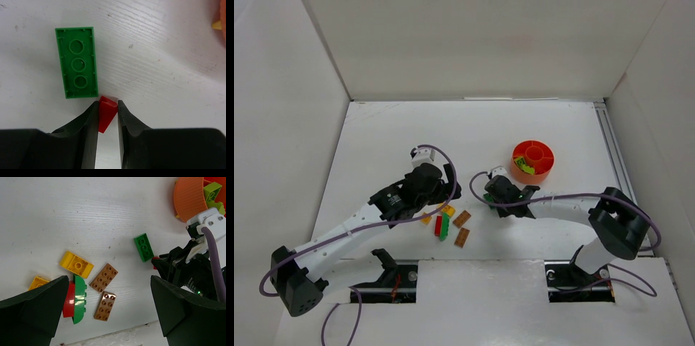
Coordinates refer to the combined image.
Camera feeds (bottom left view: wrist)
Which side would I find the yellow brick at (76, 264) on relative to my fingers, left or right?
The yellow brick at (76, 264)? left.
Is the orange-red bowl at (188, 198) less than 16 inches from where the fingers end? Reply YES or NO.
YES
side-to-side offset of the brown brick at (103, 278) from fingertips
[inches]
About 0.6 inches left.
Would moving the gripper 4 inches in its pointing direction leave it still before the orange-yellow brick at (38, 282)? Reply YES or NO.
NO
